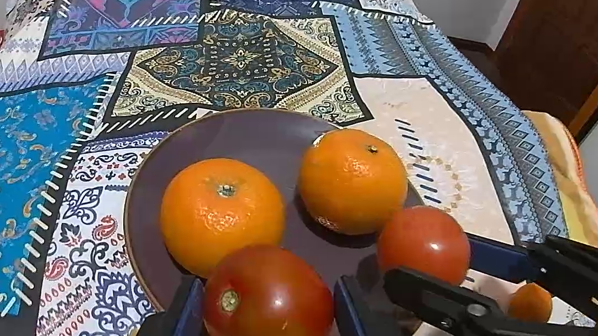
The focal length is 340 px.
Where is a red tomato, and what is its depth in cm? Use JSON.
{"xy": [268, 308], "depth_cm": 10.0}
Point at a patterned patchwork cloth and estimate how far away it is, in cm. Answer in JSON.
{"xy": [16, 148], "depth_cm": 22.8}
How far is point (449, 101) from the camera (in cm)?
30.7
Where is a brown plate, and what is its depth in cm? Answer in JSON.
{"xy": [271, 141], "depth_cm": 24.6}
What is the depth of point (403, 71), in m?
0.352
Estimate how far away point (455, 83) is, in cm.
33.4
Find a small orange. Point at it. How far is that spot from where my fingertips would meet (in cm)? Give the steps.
Where the fingertips would meet: at (270, 285), depth ≈ 13.1 cm
Small orange: at (221, 206), depth ≈ 15.3 cm
Forward = object depth - fingertip depth = 15.3 - 13.1 = 2.2 cm
Right of the fingertips ≈ -2.2 cm
Down from the fingertips ≈ -3.1 cm
Straight-line distance = sqrt(forward^2 + right^2 + down^2) = sqrt(2.2^2 + (-2.2)^2 + (-3.1)^2) = 4.4 cm
